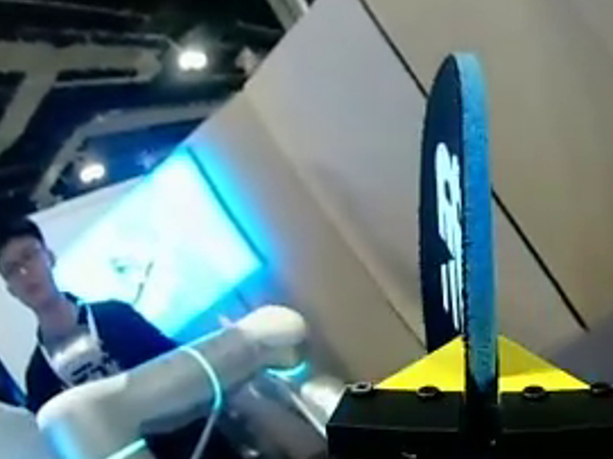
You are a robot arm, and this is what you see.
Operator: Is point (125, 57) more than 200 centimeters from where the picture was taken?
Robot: Yes
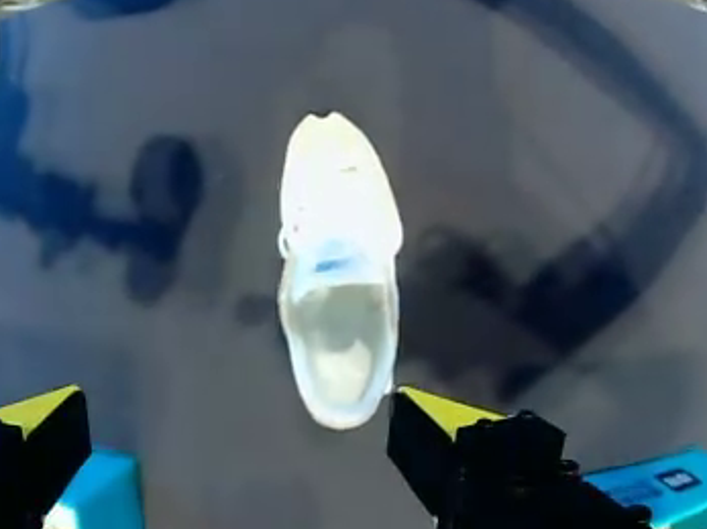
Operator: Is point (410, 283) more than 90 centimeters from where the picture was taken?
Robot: No
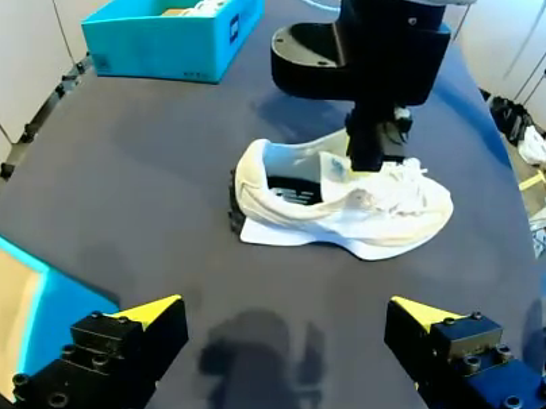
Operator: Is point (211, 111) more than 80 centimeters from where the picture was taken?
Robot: No
